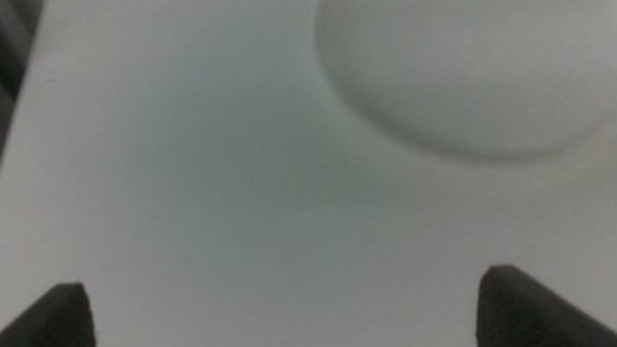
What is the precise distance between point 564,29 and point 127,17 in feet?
0.844

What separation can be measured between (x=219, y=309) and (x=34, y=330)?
23.2 centimetres

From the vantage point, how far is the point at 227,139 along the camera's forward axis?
1.227ft

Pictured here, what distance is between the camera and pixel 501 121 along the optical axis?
36.0 cm

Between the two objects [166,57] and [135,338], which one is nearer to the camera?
[135,338]

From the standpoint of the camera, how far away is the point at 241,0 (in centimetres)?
42.8

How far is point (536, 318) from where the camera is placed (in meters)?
0.098

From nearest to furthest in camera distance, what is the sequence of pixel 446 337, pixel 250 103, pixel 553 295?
pixel 553 295
pixel 446 337
pixel 250 103

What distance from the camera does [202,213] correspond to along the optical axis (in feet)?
1.154

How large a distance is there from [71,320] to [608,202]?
0.291 m

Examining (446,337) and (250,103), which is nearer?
(446,337)

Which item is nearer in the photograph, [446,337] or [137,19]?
[446,337]

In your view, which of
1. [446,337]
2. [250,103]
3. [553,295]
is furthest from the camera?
[250,103]

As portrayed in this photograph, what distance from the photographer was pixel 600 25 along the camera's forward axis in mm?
386

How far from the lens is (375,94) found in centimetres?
37.6

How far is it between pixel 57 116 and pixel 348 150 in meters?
0.169

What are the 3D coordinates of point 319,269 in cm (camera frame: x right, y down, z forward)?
(0.5, 4.6, 33.1)

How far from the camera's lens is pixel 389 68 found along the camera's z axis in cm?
38.4

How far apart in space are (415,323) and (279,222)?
0.081m

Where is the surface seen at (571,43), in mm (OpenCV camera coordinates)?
(141, -70, 381)

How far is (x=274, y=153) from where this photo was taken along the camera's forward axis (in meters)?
0.367

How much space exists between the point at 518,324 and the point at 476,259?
0.756 ft

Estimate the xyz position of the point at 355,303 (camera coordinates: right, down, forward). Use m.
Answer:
(0.021, 0.059, 0.322)
